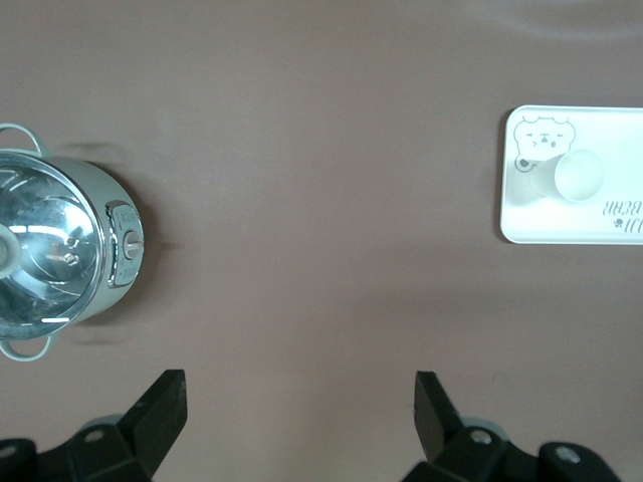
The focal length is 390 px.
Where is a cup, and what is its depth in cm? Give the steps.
Location: (573, 176)
Edges: (567, 153), (567, 200)
Size in pixels = 200 − 153 = 47 px
Actual size ≈ 7.0 cm
Distance from the camera = focal length × actual size ÷ size in pixels = 390 × 7.0 ÷ 47 = 58.1 cm
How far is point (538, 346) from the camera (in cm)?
66.9
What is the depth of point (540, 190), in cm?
63.0
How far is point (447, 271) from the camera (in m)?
0.650
